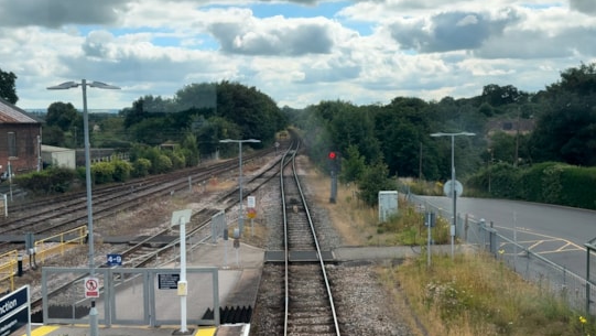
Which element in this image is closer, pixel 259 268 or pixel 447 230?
pixel 259 268

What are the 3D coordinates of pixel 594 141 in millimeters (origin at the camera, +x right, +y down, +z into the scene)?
(22939, -2044, 47903)

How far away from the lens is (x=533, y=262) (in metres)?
20.3

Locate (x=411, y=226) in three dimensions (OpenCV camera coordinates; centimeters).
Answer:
(504, 259, 2775)

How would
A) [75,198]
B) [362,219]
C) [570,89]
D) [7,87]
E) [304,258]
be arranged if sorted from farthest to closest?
[7,87], [570,89], [75,198], [362,219], [304,258]

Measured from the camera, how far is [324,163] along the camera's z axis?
54207 mm

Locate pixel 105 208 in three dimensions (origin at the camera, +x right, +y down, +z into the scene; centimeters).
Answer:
(-1088, 230, 3574)

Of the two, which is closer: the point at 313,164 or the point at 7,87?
the point at 313,164

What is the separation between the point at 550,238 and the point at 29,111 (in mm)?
47289

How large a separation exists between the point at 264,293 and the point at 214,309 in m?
4.00

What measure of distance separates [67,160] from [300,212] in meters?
31.3

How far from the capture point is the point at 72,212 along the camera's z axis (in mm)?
34469

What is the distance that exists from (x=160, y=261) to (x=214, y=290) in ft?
29.3

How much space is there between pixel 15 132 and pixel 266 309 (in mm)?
40730

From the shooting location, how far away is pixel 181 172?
62127 mm

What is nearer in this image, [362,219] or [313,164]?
[362,219]

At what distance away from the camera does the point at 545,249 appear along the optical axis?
77.5 feet

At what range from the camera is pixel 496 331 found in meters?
14.0

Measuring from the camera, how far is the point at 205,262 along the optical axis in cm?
2176

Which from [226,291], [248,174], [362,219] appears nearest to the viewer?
[226,291]

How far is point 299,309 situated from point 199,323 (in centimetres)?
317

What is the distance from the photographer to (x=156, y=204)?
126 feet

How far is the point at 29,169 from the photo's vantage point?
5121 centimetres
